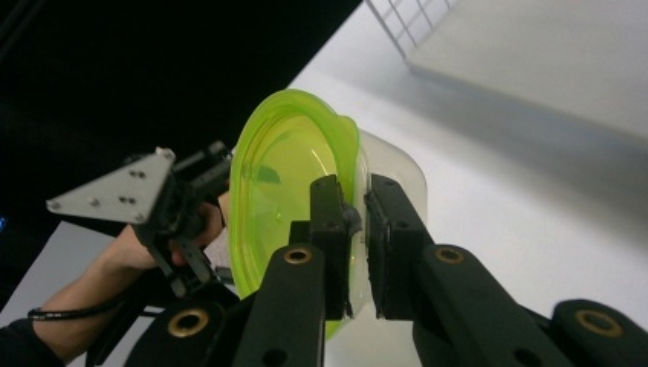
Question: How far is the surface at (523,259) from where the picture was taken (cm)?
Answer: 19.8 cm

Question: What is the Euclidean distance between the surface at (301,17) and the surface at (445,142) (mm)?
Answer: 1020 mm

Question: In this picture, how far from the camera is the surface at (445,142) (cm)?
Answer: 27.5 cm

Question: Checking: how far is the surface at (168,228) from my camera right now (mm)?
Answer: 293 mm

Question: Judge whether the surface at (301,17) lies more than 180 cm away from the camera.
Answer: no

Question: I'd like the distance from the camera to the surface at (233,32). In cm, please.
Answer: 107.7 cm

